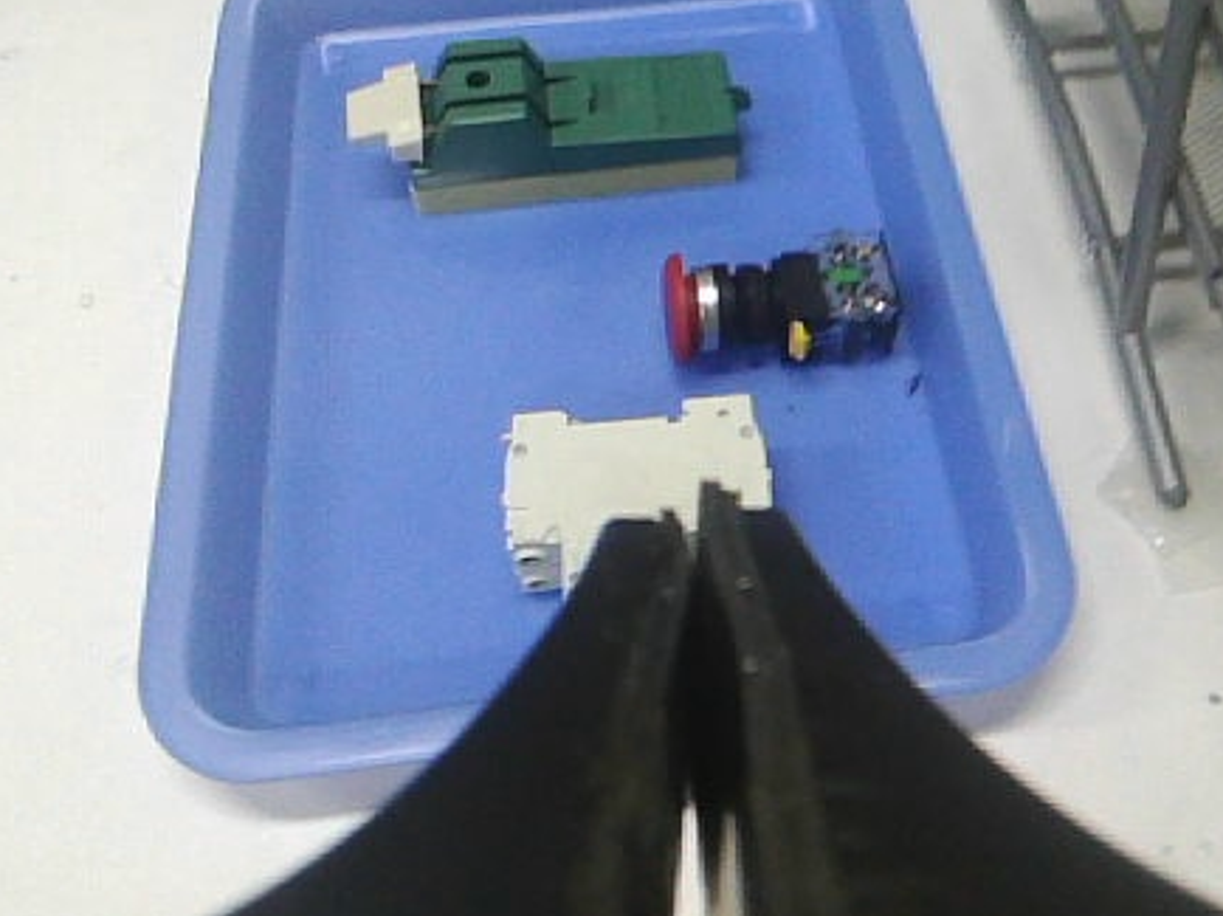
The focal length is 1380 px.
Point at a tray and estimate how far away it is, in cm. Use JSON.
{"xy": [336, 610], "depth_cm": 41.6}
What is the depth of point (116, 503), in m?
0.444
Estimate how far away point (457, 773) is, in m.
0.075
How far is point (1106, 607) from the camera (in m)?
0.413
